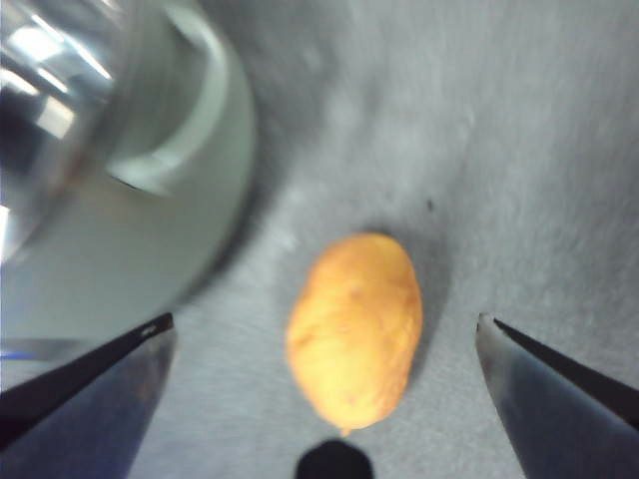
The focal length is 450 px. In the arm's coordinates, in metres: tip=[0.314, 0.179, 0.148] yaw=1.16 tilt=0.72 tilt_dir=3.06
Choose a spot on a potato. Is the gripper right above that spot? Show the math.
Potato: at (353, 328)
Where the gripper would land: (366, 342)
Error right in the image: about -0.005 m
Error up in the image: about 0.006 m
Image right, in the arm's axes = (cos(yaw), sin(yaw)) = (cos(1.16), sin(1.16)) = (0.399, 0.917)
Image up, in the arm's axes = (-sin(yaw), cos(yaw)) = (-0.917, 0.399)
Move = error right * image right + error up * image up = -0.005 * (0.399, 0.917) + 0.006 * (-0.917, 0.399) = (-0.007, -0.002) m
Target = tip + move = (0.314, 0.179) + (-0.007, -0.002) = (0.307, 0.177) m
Length of the move = sqrt((-0.007)^2 + (-0.002)^2) = 0.007 m
Lined up (within 0.02 m)? 0.007 < 0.02, so yes
